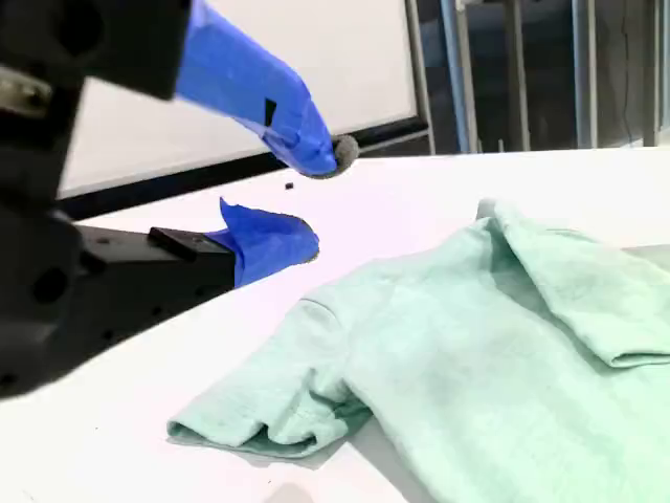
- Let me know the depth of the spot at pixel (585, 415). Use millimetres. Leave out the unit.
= 127
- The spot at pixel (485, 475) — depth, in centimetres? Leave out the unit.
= 11.3
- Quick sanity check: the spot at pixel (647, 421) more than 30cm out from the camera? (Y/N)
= N.
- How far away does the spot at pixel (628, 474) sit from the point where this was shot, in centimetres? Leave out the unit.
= 10.7
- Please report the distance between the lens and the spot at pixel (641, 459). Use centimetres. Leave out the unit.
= 11.1
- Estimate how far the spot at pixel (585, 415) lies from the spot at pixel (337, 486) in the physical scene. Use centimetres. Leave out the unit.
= 7.1
